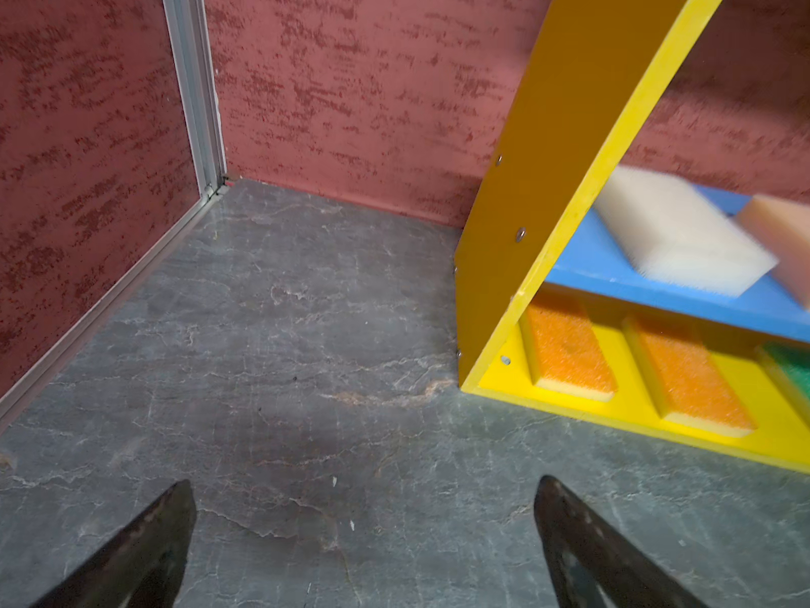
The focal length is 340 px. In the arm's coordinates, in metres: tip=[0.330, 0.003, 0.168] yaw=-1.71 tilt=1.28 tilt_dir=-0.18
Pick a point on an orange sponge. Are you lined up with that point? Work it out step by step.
Orange sponge: pixel (693, 395)
Where the gripper would land, going straight down: (322, 602)
Error right in the picture ≈ 0.325 m
Error up in the picture ≈ 0.134 m
Picture right, in the arm's axes = (cos(yaw), sin(yaw)) = (cos(-1.71), sin(-1.71)) = (-0.139, -0.990)
Picture up, in the arm's axes = (-sin(yaw), cos(yaw)) = (0.990, -0.139)
Move = error right * picture right + error up * picture up = 0.325 * (-0.139, -0.990) + 0.134 * (0.990, -0.139) = (0.087, -0.340) m
New position = tip + move = (0.330, 0.003) + (0.087, -0.340) = (0.417, -0.337) m
Distance to move = sqrt(0.087^2 + (-0.340)^2) = 0.351 m
Lined up (within 0.02 m)? 0.351 >= 0.02, so no
